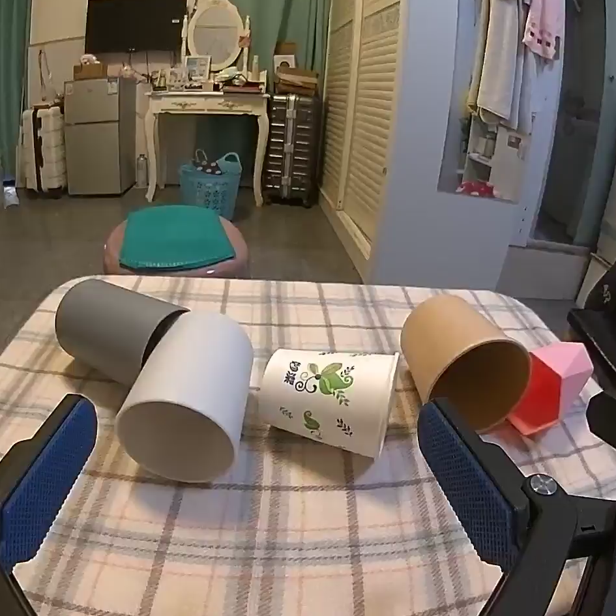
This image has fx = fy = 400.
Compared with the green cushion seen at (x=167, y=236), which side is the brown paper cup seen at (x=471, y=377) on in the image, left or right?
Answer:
right
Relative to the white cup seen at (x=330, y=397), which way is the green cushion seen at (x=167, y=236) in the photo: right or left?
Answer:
left
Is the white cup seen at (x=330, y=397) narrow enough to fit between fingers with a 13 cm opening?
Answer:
yes
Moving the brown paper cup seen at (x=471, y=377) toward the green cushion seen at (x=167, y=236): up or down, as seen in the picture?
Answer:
up
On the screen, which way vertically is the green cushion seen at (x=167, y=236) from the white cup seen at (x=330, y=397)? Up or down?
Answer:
up
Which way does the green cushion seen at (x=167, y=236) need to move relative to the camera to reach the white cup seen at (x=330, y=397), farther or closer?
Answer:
closer
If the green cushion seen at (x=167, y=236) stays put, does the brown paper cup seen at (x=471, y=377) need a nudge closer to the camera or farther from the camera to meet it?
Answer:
farther
